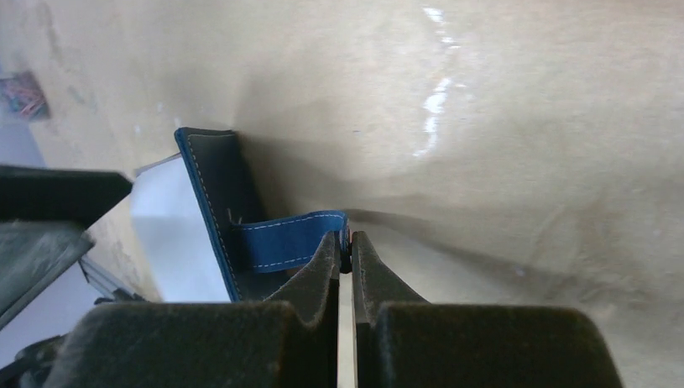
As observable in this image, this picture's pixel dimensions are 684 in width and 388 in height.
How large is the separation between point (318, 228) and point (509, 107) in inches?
3.46

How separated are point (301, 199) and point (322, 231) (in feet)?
0.120

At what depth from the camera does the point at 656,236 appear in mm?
95

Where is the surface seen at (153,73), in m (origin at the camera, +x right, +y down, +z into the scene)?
(-0.125, -0.080, 0.244)

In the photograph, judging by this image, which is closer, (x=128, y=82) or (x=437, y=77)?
(x=437, y=77)

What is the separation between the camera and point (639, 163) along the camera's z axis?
3.63 inches

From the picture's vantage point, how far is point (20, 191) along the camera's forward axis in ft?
0.610

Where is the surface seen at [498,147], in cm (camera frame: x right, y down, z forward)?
(5.0, -1.5, 11.4)

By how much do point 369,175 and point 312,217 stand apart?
0.099ft

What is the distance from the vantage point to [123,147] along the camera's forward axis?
1.076 feet

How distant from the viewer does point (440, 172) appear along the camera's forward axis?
5.16 inches

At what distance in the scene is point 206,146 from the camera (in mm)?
178

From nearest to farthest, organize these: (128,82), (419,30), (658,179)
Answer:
(658,179) → (419,30) → (128,82)

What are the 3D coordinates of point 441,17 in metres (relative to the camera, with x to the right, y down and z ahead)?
(0.031, -0.054, 0.112)

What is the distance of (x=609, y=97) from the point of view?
9.1 cm

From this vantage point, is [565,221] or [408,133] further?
[408,133]

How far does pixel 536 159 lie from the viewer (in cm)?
10.8

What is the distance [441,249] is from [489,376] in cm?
11.7

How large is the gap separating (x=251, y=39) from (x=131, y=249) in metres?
0.364

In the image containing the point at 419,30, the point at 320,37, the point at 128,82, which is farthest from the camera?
the point at 128,82

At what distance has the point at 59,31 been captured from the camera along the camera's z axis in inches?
12.91

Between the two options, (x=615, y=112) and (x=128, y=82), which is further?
(x=128, y=82)

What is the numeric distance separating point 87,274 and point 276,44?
712 mm
